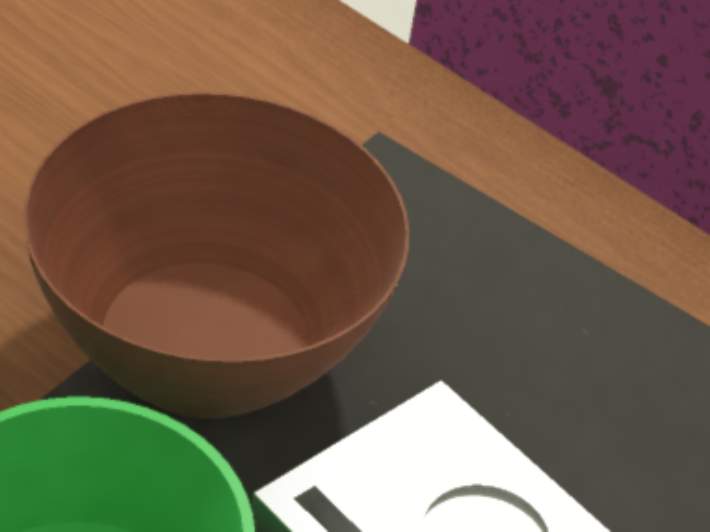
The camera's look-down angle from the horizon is 44 degrees.
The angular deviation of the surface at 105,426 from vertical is 1 degree.
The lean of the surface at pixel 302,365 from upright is 13 degrees.
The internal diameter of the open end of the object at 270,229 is 0.149 meters.
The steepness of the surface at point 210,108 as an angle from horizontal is 81 degrees.
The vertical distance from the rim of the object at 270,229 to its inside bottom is 0.068 meters.
